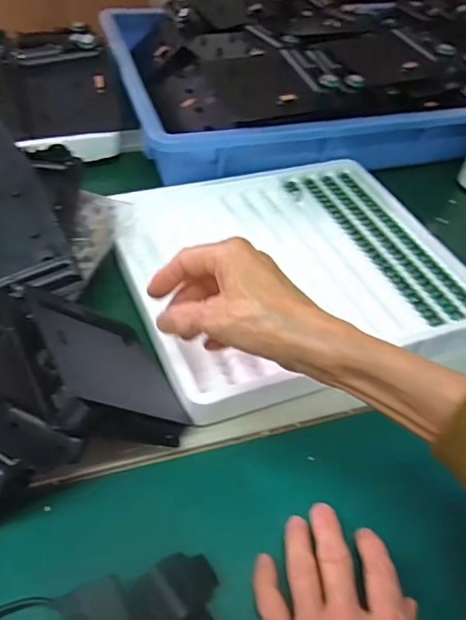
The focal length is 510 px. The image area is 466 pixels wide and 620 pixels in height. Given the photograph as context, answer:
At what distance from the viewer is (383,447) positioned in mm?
381

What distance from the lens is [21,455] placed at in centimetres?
29.1

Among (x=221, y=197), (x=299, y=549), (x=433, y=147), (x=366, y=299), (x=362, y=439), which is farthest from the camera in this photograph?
(x=433, y=147)

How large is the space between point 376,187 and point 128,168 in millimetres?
318

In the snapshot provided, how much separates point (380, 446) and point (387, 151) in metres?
0.444

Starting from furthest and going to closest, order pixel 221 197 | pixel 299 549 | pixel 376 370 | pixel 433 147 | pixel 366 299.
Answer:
pixel 433 147
pixel 221 197
pixel 366 299
pixel 299 549
pixel 376 370

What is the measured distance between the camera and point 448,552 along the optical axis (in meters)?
0.343

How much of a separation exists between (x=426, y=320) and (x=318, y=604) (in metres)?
0.275

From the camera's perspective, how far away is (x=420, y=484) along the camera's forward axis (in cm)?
36.3

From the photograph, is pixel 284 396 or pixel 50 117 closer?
pixel 284 396

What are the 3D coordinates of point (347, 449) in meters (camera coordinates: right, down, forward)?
(0.088, 0.108, 0.389)

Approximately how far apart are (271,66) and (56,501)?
545 millimetres

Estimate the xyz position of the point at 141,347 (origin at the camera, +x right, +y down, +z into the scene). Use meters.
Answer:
(-0.079, 0.034, 0.439)

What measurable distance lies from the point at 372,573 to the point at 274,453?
117mm

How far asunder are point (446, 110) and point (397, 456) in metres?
0.487

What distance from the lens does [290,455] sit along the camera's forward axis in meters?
0.398

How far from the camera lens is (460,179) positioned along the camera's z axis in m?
0.704

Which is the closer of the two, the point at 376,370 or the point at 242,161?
the point at 376,370

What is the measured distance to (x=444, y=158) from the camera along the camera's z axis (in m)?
0.704

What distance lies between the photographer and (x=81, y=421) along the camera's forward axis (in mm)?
310

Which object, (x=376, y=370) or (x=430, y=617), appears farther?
(x=430, y=617)

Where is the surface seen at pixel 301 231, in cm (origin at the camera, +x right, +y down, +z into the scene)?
(7.4, -8.4, 56.5)

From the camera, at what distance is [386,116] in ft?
2.205
